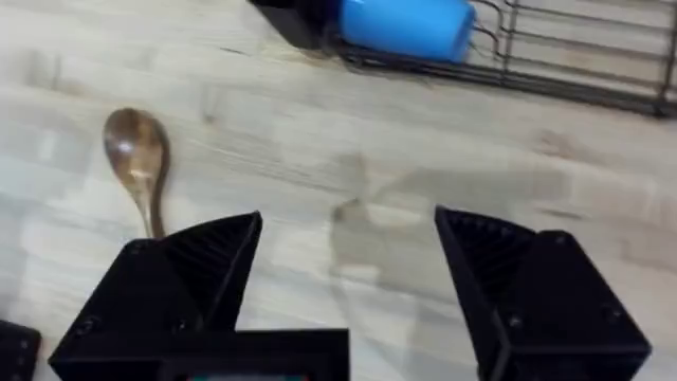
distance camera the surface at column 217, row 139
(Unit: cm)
45.4
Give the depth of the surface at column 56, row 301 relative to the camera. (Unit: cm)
47.3
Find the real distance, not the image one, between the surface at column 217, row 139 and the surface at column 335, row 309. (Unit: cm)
24.0
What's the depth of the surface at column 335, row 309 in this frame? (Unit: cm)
43.6
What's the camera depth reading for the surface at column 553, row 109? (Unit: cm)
41.7
